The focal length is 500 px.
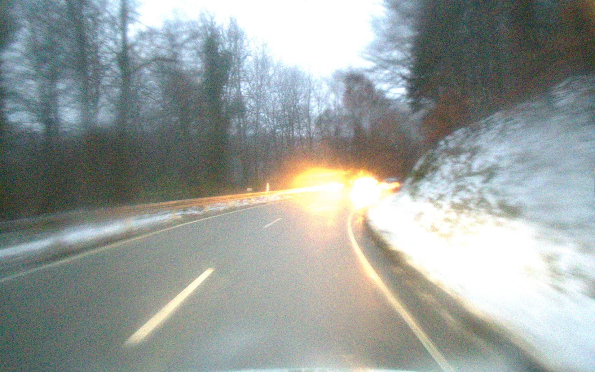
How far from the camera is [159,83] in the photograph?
2174cm

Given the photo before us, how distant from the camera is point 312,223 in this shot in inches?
726

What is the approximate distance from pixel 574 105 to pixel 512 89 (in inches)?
88.5

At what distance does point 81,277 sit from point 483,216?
317 inches

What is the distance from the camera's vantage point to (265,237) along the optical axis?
1362cm

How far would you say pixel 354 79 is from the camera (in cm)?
3340

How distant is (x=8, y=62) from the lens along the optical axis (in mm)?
16046

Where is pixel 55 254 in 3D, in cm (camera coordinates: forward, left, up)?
(997, 492, -135)

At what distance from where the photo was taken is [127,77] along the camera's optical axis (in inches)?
969

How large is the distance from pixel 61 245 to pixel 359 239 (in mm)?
7427

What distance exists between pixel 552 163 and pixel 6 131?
1356cm

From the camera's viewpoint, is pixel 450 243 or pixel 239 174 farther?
pixel 239 174

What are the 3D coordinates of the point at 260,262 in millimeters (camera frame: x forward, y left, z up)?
(9828, 818, -1494)

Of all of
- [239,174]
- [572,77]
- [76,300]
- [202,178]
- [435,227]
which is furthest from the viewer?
[239,174]

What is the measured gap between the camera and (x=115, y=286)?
730 centimetres

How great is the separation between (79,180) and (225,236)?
757 cm

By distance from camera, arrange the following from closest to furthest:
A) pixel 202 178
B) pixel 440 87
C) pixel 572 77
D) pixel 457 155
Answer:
1. pixel 572 77
2. pixel 457 155
3. pixel 440 87
4. pixel 202 178

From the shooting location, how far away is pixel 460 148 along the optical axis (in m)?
17.2

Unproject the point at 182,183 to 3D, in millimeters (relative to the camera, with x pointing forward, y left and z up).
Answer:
(31520, 7589, -9)

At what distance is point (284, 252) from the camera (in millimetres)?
11061

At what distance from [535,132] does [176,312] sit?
29.9ft

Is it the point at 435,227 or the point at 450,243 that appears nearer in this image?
the point at 450,243

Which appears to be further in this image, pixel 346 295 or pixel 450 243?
pixel 450 243
